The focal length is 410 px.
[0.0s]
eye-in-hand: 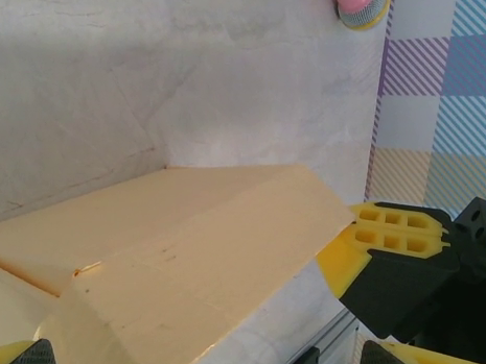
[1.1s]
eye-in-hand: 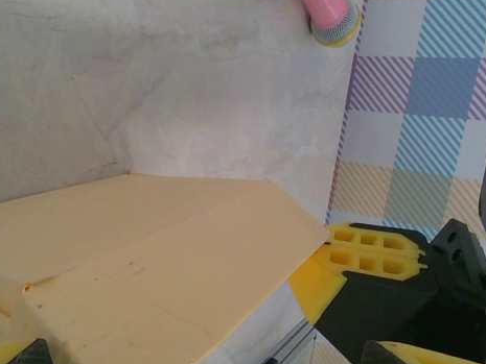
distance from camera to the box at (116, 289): 11 cm
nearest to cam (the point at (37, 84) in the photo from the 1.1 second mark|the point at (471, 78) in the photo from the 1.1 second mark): the point at (37, 84) in the photo from the 1.1 second mark
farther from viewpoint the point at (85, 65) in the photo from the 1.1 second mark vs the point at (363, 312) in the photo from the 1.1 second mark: the point at (85, 65) in the photo from the 1.1 second mark
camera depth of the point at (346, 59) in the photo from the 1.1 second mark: 62 cm
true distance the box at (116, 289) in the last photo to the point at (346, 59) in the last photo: 58 cm
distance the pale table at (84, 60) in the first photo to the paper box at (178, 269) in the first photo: 14 cm
